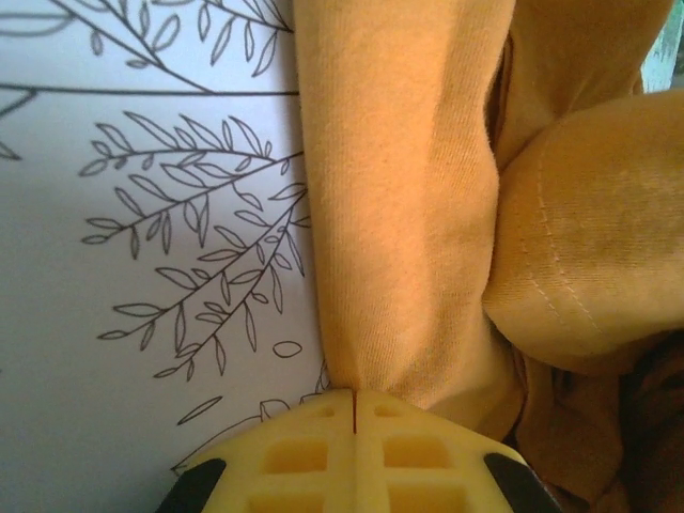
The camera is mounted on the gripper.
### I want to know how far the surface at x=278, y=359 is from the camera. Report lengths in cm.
7.8

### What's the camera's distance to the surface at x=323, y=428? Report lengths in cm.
7.3

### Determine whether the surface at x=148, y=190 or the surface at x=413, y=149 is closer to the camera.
surface at x=148, y=190

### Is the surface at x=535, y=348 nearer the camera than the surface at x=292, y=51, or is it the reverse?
surface at x=292, y=51

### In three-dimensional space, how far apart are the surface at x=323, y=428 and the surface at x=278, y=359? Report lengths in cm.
1.5

